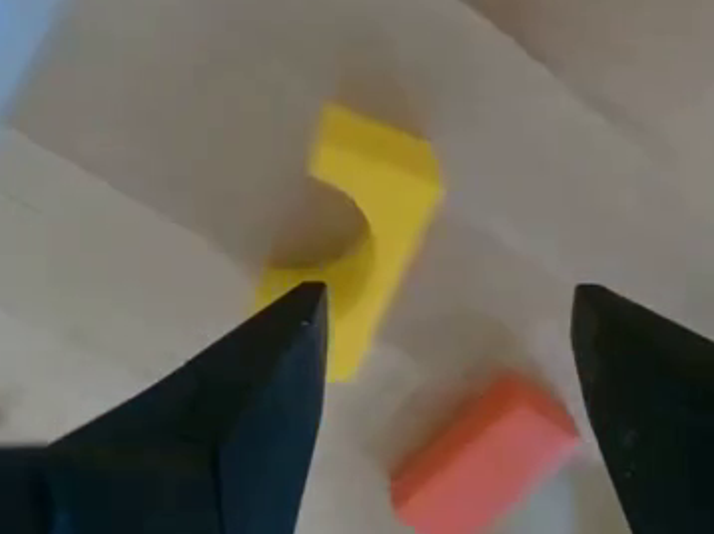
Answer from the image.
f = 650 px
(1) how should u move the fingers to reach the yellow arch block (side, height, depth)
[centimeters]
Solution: left: 1.6, up: 1.2, forward: 4.6
